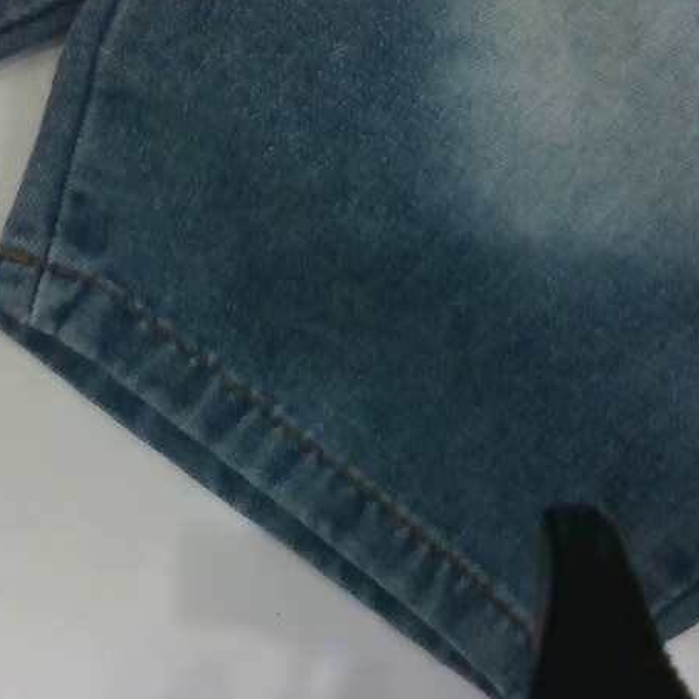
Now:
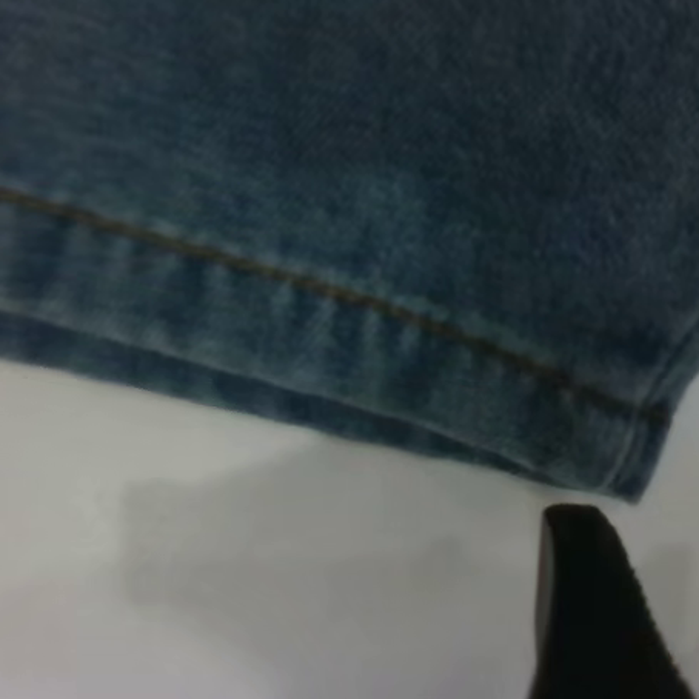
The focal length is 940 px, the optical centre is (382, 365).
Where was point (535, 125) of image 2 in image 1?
[574, 490]
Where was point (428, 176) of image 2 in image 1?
[508, 496]
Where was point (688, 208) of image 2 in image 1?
[646, 566]
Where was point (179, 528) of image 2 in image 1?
[277, 656]
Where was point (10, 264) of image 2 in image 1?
[258, 463]
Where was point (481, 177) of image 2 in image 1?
[536, 507]
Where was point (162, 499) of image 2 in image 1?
[275, 633]
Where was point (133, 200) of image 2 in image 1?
[341, 453]
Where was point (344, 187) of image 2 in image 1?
[459, 485]
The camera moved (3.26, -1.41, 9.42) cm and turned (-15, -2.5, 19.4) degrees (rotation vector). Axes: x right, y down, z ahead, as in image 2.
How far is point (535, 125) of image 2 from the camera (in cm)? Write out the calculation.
Match in image 1: (574, 490)
Lens distortion: small
Corrected for the turn = (574, 490) rotated by (15, 2.5, -19.4) degrees = (608, 168)
Disparity in x = 608 - 535 = 73 px
Pixels from centre = 608 - 382 = 226 px
Depth = (focal length * move right - pixels from centre * move ahead) / disparity = (940 * 3.26 - 226 * 9.42) / 73 = (3064.4 - 2128.92) / 73 = 935.48 / 73 = 12.8 cm
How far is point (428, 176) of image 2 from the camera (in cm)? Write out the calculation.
Match in image 1: (508, 496)
Lens distortion: small
Corrected for the turn = (508, 496) rotated by (15, 2.5, -19.4) degrees = (545, 196)
Disparity in x = 545 - 428 = 117 px
Pixels from centre = 545 - 382 = 163 px
Depth = (focal length * move right - pixels from centre * move ahead) / disparity = (940 * 3.26 - 163 * 9.42) / 117 = (3064.4 - 1535.46) / 117 = 1528.94 / 117 = 13.1 cm
